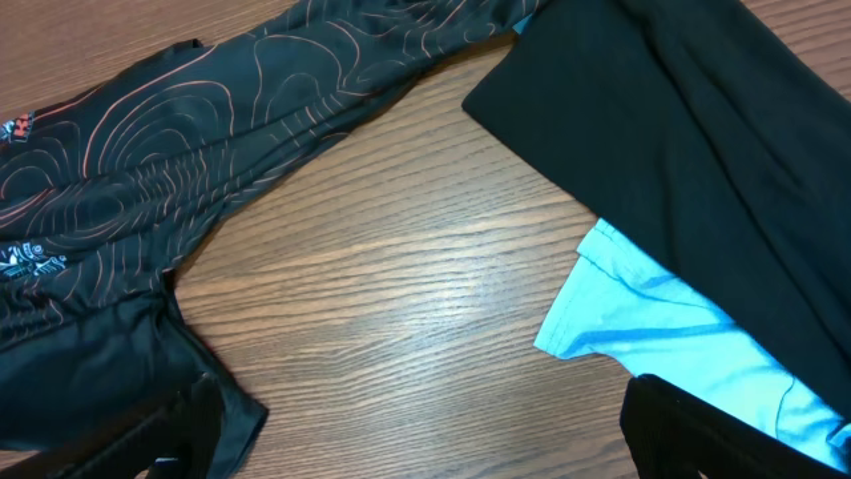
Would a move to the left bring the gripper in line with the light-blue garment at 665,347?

Nope.

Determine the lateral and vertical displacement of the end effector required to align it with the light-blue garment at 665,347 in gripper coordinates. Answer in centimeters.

15.8 centimeters to the right, 11.0 centimeters down.

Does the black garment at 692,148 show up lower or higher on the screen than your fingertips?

Higher.

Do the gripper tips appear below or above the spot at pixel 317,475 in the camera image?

Above.

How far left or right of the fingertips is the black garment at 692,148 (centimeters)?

18.0 centimeters to the right.

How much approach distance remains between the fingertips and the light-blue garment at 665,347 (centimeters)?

Around 15.4 centimeters.

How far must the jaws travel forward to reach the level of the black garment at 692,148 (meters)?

Around 0.217 meters.

